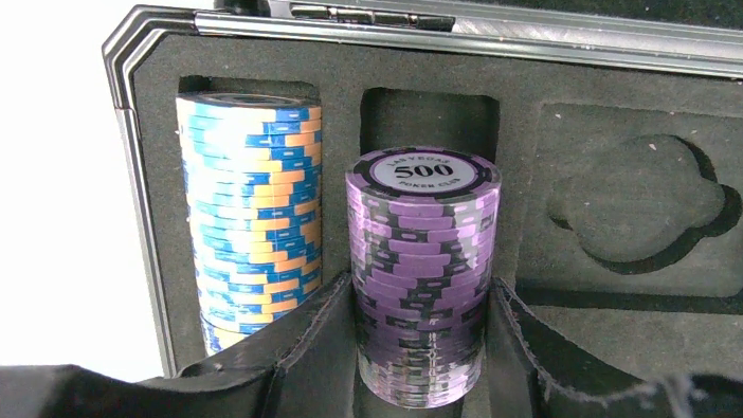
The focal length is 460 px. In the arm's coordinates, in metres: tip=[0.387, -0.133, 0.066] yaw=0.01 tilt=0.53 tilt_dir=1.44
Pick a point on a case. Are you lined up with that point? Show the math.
Case: pixel (638, 84)
Spot straight below the gripper: (423, 284)
Offset right in the picture ~ 0.064 m
Offset up in the picture ~ 0.062 m
Picture right, in the arm's axes = (cos(yaw), sin(yaw)) = (cos(0.01), sin(0.01)) = (1.000, 0.010)
Picture up, in the arm's axes = (-sin(yaw), cos(yaw)) = (-0.010, 1.000)
Move = offset right * picture right + offset up * picture up = 0.064 * (1.000, 0.010) + 0.062 * (-0.010, 1.000) = (0.063, 0.063) m
Target = tip + move = (0.387, -0.133) + (0.063, 0.063) = (0.450, -0.070) m
Length of the move = sqrt(0.063**2 + 0.063**2) = 0.089 m
Lined up (within 0.02 m)? 0.089 >= 0.02, so no
